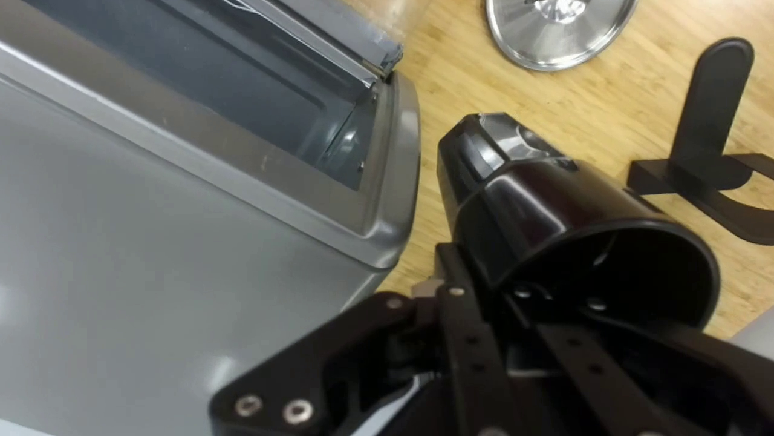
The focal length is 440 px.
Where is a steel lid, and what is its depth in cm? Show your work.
Location: (552, 34)
Edge pixels: (493, 35), (617, 35)
Size in pixels = 617 - 493 = 124 px
Real size ≈ 10.2 cm
Depth = focal length · real size / size in pixels = 440 · 10.2 / 124 = 36.2 cm
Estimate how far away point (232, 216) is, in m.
0.17
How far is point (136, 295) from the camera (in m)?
0.19
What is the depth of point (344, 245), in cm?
18.1
